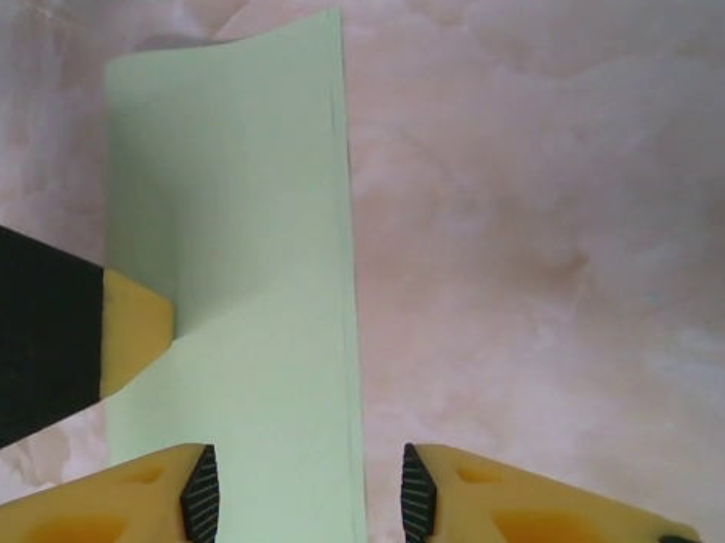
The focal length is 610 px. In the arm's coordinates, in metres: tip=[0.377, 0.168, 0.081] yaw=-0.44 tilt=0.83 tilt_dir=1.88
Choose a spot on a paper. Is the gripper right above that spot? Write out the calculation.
Paper: at (230, 199)
Where the gripper would land: (479, 414)
Error right in the picture ≈ -0.082 m
Error up in the picture ≈ 0.063 m
Picture right, in the arm's axes = (cos(yaw), sin(yaw)) = (cos(-0.44), sin(-0.44)) = (0.905, -0.426)
Picture up, in the arm's axes = (-sin(yaw), cos(yaw)) = (0.426, 0.905)
Move = error right × picture right + error up × picture up = -0.082 × (0.905, -0.426) + 0.063 × (0.426, 0.905) = (-0.047, 0.092) m
Target = tip + move = (0.377, 0.168) + (-0.047, 0.092) = (0.330, 0.260) m
Length of the move = √((-0.047)² + 0.092²) = 0.103 m
Lined up (within 0.02 m)? 0.103 ≥ 0.02, so no
